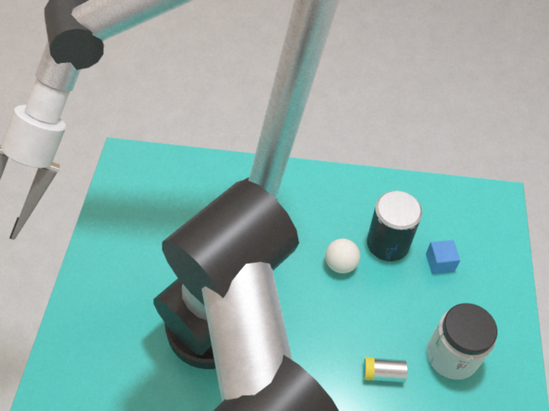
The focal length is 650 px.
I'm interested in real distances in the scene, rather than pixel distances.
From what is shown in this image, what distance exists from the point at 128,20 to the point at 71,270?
19.08 inches

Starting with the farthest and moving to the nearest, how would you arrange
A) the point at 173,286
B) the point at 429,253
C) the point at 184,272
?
the point at 429,253 → the point at 173,286 → the point at 184,272

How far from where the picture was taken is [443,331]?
3.026ft

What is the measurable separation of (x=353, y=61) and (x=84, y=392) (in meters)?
1.946

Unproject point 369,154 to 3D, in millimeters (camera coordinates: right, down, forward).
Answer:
(341, -183, 2337)

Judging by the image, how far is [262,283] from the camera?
0.687 metres

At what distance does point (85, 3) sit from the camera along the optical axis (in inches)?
30.44

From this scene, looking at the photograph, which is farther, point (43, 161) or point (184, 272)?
point (43, 161)

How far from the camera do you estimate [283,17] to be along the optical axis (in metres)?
2.748

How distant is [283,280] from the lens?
3.526 ft

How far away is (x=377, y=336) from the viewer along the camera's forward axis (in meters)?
1.022

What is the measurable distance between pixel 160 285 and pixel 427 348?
43.6 centimetres

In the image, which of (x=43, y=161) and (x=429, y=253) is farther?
(x=429, y=253)

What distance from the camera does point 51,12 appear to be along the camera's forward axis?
0.787m

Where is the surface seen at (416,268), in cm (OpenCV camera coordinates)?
(23.7, 10.6, 109.2)

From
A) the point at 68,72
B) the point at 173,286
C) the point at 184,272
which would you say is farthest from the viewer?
the point at 173,286

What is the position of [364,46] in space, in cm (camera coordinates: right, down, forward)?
(36.5, -65.1, 265.7)

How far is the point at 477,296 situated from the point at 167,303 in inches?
20.10

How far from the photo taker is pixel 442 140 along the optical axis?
7.815ft

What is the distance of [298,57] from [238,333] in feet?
1.086

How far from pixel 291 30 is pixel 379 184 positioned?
1.628 ft

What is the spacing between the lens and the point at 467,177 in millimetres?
1202
